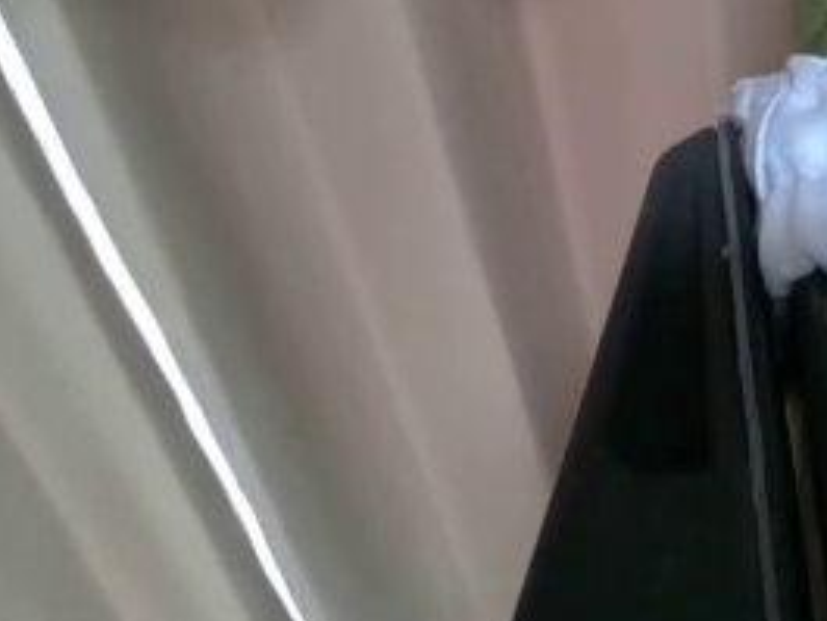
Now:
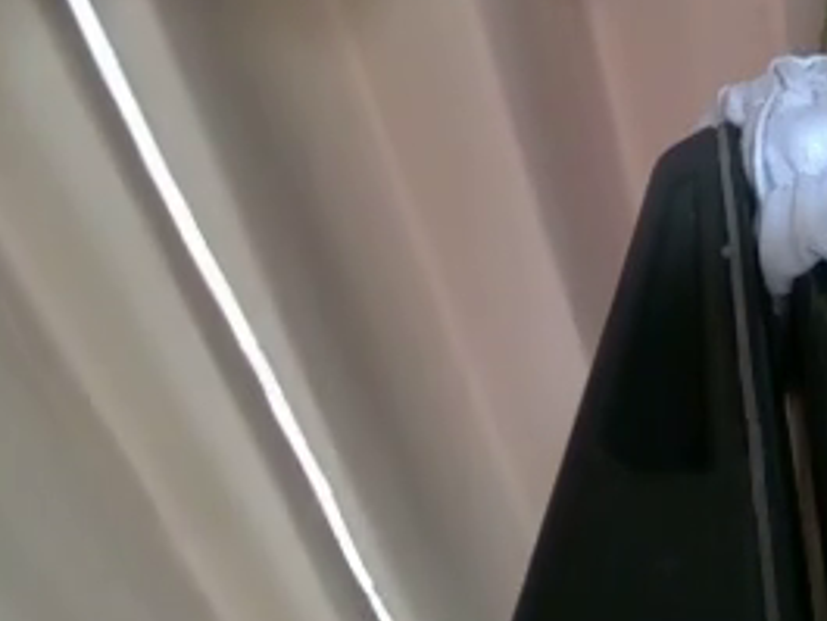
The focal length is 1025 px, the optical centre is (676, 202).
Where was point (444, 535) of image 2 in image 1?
[367, 549]
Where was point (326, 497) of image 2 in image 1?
[245, 513]
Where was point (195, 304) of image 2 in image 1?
[108, 319]
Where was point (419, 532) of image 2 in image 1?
[342, 546]
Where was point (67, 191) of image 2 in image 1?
out of view
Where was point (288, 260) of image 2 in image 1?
[207, 275]
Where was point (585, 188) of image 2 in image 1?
[516, 204]
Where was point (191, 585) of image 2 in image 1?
[102, 602]
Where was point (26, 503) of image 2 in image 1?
out of view
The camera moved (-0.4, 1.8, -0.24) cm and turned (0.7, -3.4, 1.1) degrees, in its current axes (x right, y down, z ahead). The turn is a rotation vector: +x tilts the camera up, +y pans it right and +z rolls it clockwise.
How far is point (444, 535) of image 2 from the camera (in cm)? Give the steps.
Same point in image 1: (367, 549)
Lens distortion: small
Corrected for the turn = (367, 549) rotated by (-0.7, 3.4, -1.1) degrees = (438, 563)
Parallax in y = 563 - 535 = 28 px
Pixels from centre = 563 - 202 = 361 px
Depth = (focal length · move down - pixels from centre · move ahead) / parallax = (1025 · 1.8 - 361 · (-0.24)) / 28 = (1845 - (-86.64)) / 28 = 1931.64 / 28 = 69.0 cm
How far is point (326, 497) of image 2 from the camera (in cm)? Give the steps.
Same point in image 1: (245, 513)
Lens distortion: small
Corrected for the turn = (245, 513) rotated by (-0.7, 3.4, -1.1) degrees = (319, 527)
Parallax in y = 527 - 497 = 30 px
Pixels from centre = 527 - 202 = 325 px
Depth = (focal length · move down - pixels from centre · move ahead) / parallax = (1025 · 1.8 - 325 · (-0.24)) / 30 = (1845 - (-78)) / 30 = 1923 / 30 = 64.1 cm
